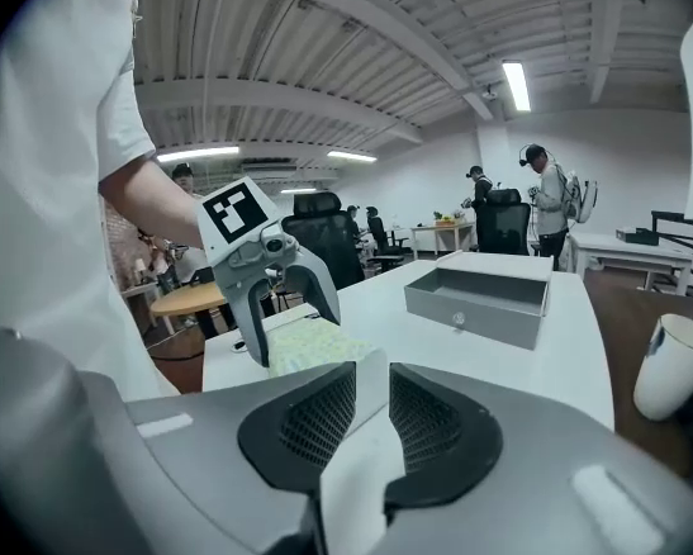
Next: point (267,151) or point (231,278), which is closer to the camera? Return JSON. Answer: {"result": "point (231,278)"}
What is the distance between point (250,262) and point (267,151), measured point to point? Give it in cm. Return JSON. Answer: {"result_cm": 432.4}
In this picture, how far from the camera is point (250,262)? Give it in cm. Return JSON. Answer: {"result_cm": 20.1}
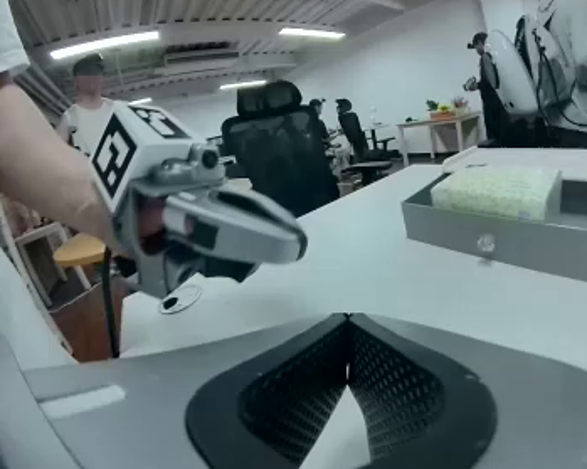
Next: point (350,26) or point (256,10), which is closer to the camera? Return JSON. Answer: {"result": "point (256,10)"}
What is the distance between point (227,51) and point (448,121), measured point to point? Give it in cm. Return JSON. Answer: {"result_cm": 394.8}
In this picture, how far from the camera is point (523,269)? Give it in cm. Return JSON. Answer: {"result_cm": 20.1}
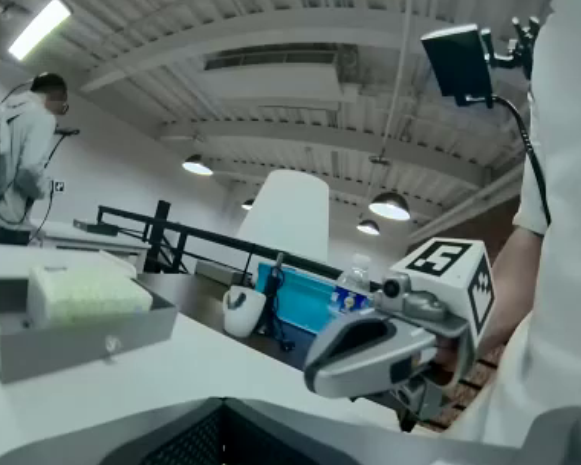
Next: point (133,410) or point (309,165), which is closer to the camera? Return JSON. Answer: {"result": "point (133,410)"}
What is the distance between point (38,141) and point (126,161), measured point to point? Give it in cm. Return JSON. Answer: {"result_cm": 358.8}
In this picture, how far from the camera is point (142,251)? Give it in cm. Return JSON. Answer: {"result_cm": 152.1}
